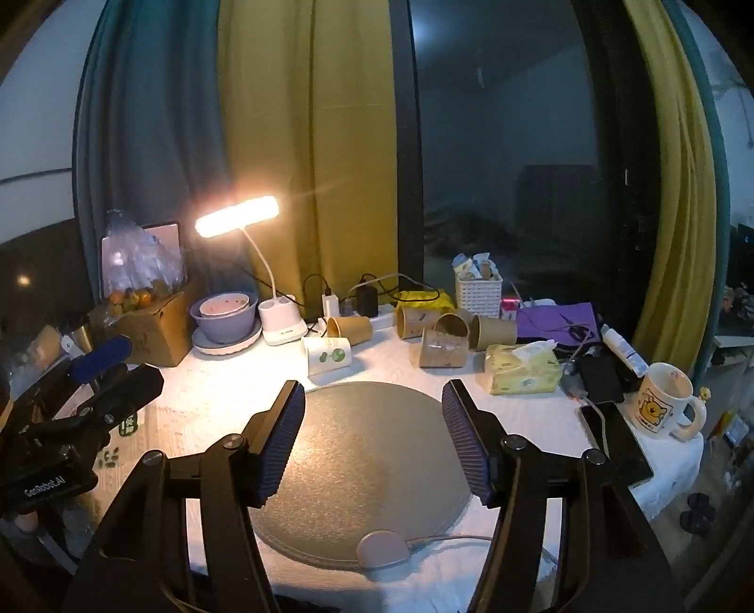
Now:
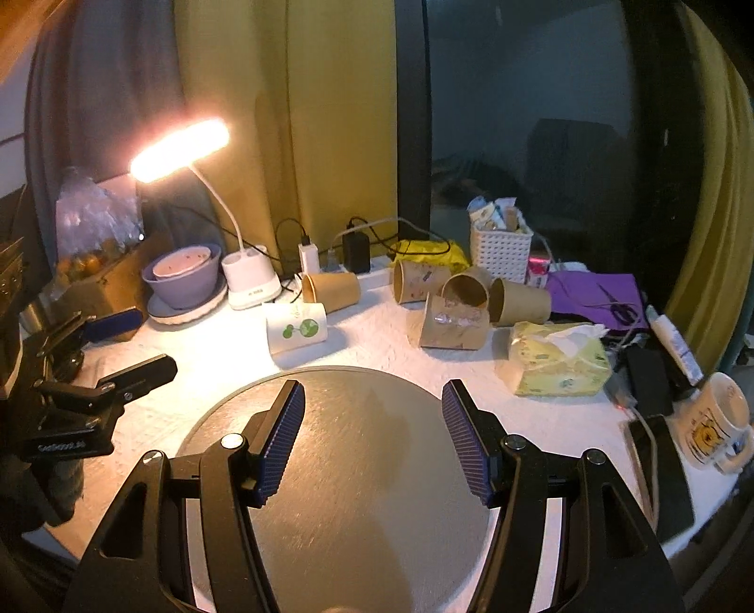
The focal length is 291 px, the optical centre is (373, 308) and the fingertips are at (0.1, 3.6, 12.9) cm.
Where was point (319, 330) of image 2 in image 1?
[345, 357]
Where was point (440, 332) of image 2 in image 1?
[434, 355]
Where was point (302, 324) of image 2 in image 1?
[333, 352]
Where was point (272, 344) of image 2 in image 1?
[311, 366]
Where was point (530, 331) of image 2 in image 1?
[498, 349]
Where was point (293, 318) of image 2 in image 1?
[326, 347]
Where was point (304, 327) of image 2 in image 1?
[335, 354]
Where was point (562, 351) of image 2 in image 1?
[521, 359]
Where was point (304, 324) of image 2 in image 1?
[334, 352]
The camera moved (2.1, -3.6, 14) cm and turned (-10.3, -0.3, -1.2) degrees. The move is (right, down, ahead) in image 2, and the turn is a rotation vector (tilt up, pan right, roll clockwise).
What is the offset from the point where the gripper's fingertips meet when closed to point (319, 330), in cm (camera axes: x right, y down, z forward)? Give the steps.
Match in image 1: (345, 357)
Lens distortion: small
Without the rotation = (345, 357) rotated by (10.3, 0.3, 1.2) degrees = (346, 304)
Shift in x = 346 - 319 = 27 px
Pixels from centre = 346 - 373 = -27 px
Depth = (focal length * move right - pixels from centre * move ahead) / shift = (291 * 2.1 - (-27) * 14) / 27 = (611.1 - (-378)) / 27 = 989.1 / 27 = 36.6 cm
Right of the camera = (x - centre x) * depth / focal length = (319 - 373) * 36.6 / 291 = -6.8 cm
Down from the camera = (y - centre y) * depth / focal length = (330 - 308) * 36.6 / 291 = 2.8 cm
Offset = (right, down, depth) - fingertips = (-6.8, 2.8, 36.6) - (0.1, 3.6, 12.9) = (-6.9, -0.8, 23.7) cm
Would closing now pinch that exact spot? no
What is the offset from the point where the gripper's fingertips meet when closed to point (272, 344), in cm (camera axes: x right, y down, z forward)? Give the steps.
Match in image 1: (311, 366)
Lens distortion: small
Without the rotation = (311, 366) rotated by (10.3, 0.3, 1.2) degrees = (313, 312)
Shift in x = 313 - 272 = 41 px
Pixels from centre = 313 - 373 = -60 px
Depth = (focal length * move right - pixels from centre * move ahead) / shift = (291 * 2.1 - (-60) * 14) / 41 = (611.1 - (-840)) / 41 = 1451.1 / 41 = 35.4 cm
Right of the camera: about -12.9 cm
Down from the camera: about 4.6 cm
Offset = (right, down, depth) - fingertips = (-12.9, 4.6, 35.4) - (0.1, 3.6, 12.9) = (-13.0, 1.0, 22.5) cm
Would closing now pinch that exact spot? no
